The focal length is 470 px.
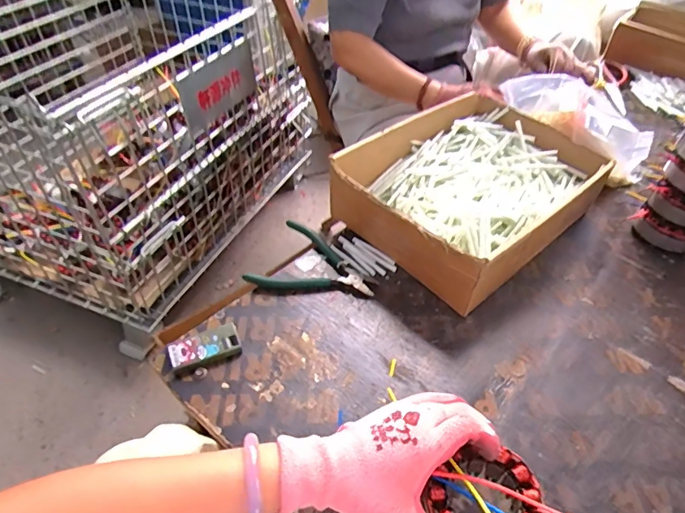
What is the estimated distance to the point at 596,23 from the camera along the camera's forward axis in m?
1.13

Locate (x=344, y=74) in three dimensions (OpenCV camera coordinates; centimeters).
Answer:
(0.7, -39.6, 102.6)

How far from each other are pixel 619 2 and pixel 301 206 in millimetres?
1034

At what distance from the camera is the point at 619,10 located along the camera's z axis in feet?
3.72

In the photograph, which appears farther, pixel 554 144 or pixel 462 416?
pixel 554 144

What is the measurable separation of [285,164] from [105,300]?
627 mm

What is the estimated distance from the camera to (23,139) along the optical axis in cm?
120.2

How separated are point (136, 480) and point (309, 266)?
1.018 feet

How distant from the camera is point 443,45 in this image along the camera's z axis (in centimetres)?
95.4

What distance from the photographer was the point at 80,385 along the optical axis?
1118 millimetres

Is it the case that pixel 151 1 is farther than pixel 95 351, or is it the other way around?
pixel 151 1

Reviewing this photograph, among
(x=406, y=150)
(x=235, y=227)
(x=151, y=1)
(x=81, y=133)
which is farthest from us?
(x=151, y=1)

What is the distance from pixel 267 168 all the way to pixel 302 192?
0.23 meters

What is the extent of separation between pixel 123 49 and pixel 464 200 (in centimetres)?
126.1

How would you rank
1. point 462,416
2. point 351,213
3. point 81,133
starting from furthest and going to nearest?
point 81,133 > point 351,213 > point 462,416

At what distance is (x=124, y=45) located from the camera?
140.2 centimetres

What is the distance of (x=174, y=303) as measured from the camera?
43.39 inches

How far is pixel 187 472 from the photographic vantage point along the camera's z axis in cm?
32.0

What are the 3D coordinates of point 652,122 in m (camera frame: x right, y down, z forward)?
(0.599, -0.258, 0.873)

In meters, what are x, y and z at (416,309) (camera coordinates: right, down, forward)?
(0.085, 0.061, 0.533)

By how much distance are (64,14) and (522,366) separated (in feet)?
4.62

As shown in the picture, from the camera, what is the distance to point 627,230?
646 millimetres

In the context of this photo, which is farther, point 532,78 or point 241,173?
point 241,173
